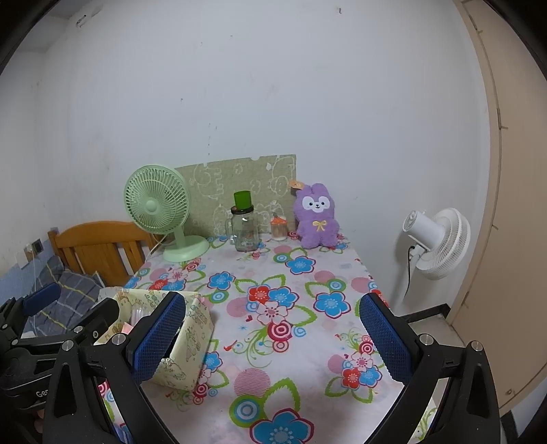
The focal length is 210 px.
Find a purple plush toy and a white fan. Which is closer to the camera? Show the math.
Purple plush toy: at (314, 205), depth ≈ 65.7 cm
White fan: at (443, 236), depth ≈ 57.1 cm
Comparison: 57.1 < 65.7
Answer: white fan
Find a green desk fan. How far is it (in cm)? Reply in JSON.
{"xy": [156, 196], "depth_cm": 50.8}
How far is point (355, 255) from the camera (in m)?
0.590
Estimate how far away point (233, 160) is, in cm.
69.3
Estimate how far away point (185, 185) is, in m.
0.535
